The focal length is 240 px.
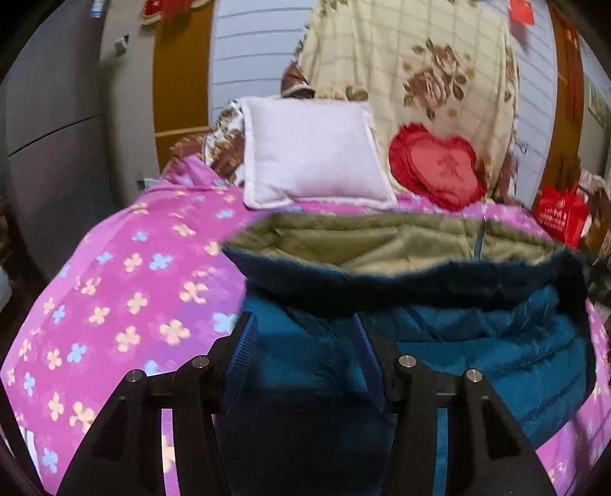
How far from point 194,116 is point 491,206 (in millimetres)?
1329

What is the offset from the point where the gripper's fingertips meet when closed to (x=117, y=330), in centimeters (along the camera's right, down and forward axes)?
(-26.0, 6.8, 10.4)

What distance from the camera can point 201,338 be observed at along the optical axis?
253 mm

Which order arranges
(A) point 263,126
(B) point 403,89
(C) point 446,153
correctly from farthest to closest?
(C) point 446,153
(B) point 403,89
(A) point 263,126

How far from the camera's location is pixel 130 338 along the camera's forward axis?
23.1cm

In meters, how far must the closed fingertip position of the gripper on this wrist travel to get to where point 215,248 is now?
0.315

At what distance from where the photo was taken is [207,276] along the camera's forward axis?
34.0cm

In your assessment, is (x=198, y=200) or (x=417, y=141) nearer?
(x=198, y=200)

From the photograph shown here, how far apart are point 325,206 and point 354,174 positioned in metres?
0.129

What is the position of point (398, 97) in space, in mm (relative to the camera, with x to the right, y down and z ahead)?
(341, -582, 668)

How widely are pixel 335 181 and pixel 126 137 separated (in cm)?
128.3

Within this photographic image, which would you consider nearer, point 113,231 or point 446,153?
point 113,231

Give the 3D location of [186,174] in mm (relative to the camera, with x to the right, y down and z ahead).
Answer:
(-355, -242, 603)

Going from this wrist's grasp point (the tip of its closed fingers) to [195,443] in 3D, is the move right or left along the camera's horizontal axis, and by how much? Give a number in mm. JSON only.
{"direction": "left", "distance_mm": 28}

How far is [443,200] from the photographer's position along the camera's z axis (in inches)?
28.78

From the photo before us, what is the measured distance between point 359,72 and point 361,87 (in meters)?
0.056

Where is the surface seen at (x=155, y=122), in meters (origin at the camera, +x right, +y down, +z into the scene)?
(-0.755, -0.673, 0.863)

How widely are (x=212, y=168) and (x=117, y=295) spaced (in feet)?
1.679

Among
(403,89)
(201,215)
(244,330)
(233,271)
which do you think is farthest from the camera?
(403,89)

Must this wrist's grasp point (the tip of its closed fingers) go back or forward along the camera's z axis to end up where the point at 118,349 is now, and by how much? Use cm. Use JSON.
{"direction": "forward", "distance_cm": 8.4}

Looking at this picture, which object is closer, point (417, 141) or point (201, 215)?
point (201, 215)

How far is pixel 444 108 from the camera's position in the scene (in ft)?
2.189

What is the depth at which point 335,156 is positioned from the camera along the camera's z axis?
0.570m

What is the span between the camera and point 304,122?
1.887 ft

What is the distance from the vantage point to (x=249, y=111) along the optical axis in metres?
0.585

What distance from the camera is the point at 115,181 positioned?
107.8 cm

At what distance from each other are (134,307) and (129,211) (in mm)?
260
